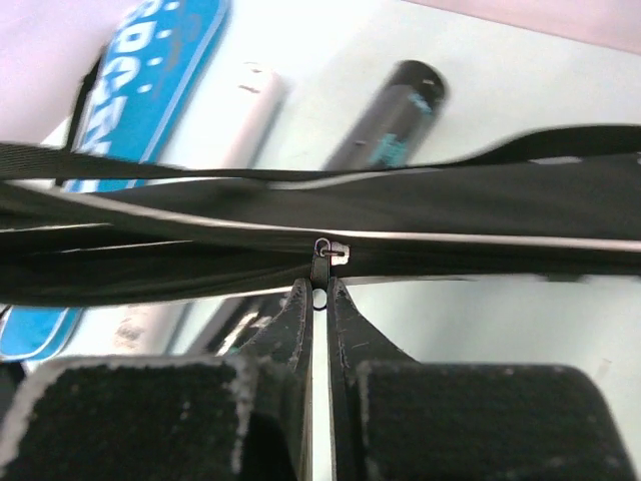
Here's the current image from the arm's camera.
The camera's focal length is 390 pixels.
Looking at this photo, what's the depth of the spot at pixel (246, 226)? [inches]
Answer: Maybe 5.9 inches.
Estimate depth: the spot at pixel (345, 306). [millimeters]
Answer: I'd say 110 millimeters.
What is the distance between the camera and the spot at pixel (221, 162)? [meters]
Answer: The depth is 0.462 meters.
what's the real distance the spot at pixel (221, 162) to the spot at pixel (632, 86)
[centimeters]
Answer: The distance is about 45.2 centimeters.
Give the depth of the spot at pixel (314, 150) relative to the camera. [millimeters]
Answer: Depth: 490 millimeters.
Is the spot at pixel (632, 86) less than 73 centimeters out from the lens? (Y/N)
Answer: Y.
